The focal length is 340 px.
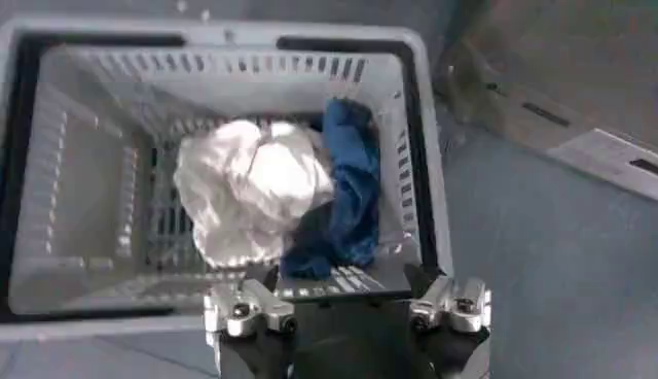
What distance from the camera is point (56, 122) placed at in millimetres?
286

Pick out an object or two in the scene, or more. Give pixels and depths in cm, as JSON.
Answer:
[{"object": "laundry basket", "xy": [61, 154], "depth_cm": 28.8}]

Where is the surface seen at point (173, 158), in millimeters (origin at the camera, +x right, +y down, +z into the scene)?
(-199, -46, 430)

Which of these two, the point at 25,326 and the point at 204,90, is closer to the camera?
the point at 25,326

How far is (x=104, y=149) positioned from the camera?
346 millimetres

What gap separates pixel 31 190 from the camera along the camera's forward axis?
0.26m

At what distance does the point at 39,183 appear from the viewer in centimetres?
26.7

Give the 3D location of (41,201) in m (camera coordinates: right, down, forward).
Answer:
(-0.230, 0.006, 0.268)

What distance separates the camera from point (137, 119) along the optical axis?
0.39 meters

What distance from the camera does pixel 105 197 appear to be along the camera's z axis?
13.56 inches

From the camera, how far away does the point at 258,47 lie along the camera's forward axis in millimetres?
303

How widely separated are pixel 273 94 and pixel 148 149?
0.591ft

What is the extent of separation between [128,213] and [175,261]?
75 mm

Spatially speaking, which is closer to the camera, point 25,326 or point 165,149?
point 25,326

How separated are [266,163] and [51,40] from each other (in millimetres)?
206

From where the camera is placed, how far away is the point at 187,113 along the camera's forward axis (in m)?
0.40

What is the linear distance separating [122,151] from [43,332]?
21.1 cm
